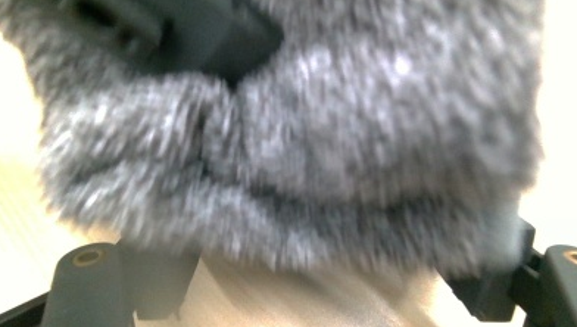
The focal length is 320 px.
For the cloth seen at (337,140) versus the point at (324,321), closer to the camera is the cloth seen at (337,140).
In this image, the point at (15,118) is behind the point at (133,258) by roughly 6 centimeters.
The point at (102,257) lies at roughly 7 centimeters from the camera.
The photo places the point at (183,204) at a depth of 5 centimeters.
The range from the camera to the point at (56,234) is 10 centimeters.
